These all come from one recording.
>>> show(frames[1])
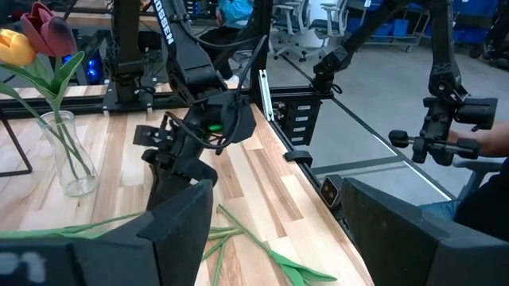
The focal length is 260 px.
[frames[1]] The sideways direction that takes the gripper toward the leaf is left.
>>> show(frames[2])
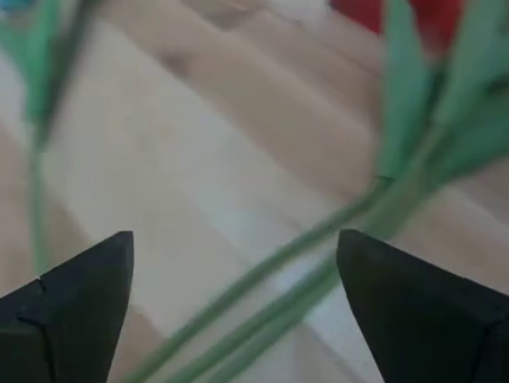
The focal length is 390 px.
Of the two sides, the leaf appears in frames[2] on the right.
